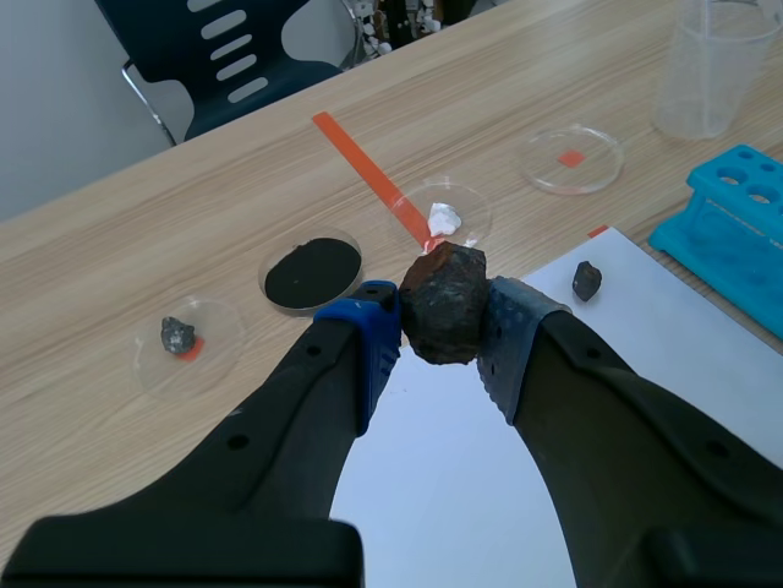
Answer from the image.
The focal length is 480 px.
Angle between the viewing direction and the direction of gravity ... 38 degrees
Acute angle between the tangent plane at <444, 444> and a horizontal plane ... 0 degrees
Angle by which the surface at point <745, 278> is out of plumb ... 77 degrees
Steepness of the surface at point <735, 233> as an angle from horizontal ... 78 degrees
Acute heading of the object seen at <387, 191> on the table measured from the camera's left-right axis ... 61 degrees
